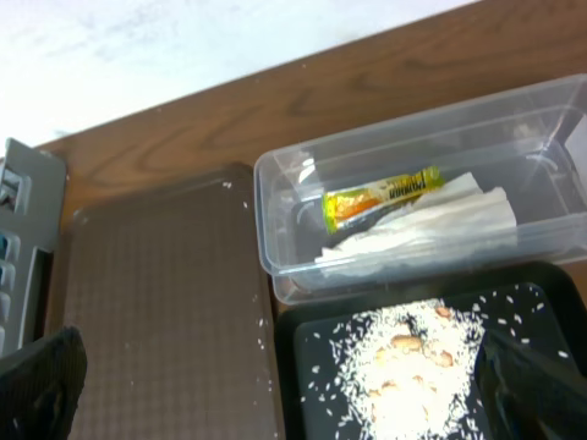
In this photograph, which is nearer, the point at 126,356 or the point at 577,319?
the point at 577,319

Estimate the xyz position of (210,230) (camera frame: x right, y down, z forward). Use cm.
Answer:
(-10.5, 1.3, 50.0)

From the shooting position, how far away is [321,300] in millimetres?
426

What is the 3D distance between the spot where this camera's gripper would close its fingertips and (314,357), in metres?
0.330

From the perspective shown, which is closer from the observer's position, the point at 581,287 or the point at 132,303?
the point at 581,287

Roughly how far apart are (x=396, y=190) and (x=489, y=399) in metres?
0.356

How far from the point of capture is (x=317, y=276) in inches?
15.86

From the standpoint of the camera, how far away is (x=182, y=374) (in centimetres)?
43.4

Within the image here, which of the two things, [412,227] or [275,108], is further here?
[275,108]

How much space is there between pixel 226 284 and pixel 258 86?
0.298 m

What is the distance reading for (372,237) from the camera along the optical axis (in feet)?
1.380

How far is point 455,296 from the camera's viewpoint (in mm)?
395

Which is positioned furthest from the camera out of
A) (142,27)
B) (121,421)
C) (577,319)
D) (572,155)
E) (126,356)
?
(142,27)

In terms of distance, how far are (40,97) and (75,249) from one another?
23.9cm

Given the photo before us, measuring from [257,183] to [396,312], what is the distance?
190 mm

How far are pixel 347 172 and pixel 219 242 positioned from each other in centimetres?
17.9

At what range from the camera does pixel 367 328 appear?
15.93 inches

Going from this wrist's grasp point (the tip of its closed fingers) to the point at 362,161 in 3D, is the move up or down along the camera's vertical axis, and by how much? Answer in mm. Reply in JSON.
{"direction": "up", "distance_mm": 96}

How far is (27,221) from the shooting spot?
1.709 feet

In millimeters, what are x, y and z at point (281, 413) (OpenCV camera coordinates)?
(-11, 188, 383)

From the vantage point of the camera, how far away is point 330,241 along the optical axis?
0.446 metres

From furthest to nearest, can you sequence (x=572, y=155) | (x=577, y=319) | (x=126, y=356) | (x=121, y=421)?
1. (x=126, y=356)
2. (x=121, y=421)
3. (x=572, y=155)
4. (x=577, y=319)

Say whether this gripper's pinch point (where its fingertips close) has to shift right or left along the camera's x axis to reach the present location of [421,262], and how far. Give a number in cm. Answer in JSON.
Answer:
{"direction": "right", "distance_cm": 12.6}

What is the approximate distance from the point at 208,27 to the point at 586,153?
0.452 metres

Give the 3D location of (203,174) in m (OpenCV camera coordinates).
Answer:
(-0.121, -0.062, 0.530)

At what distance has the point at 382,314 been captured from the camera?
1.333ft

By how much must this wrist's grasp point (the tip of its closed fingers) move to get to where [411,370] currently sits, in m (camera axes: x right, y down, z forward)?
(0.115, 0.107, 0.282)
